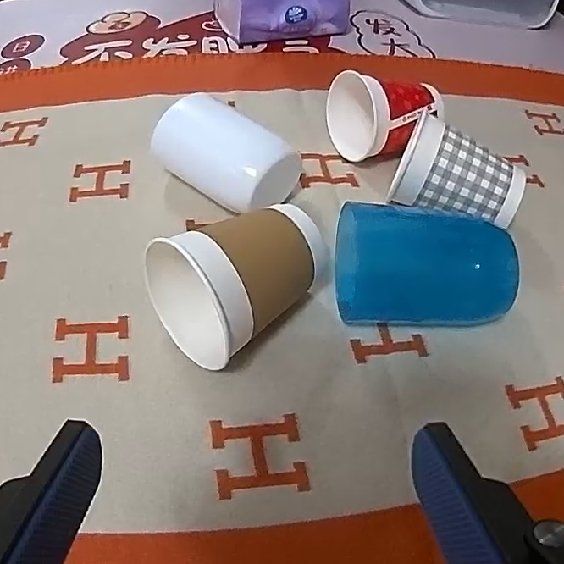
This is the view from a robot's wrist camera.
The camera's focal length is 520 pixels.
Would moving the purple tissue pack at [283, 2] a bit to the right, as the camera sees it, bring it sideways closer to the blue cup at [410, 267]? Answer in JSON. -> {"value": "yes"}
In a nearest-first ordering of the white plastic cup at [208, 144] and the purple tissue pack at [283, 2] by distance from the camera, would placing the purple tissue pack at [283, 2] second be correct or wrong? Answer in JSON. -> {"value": "correct"}
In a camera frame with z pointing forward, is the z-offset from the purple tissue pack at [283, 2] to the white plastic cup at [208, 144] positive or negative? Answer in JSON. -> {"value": "negative"}
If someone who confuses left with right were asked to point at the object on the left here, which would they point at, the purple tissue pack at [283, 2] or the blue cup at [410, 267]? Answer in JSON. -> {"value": "the blue cup"}
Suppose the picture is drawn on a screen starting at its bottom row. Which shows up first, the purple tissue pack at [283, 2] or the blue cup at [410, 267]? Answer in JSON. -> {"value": "the blue cup"}
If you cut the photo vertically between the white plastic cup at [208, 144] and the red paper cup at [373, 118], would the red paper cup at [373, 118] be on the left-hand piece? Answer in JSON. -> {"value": "no"}
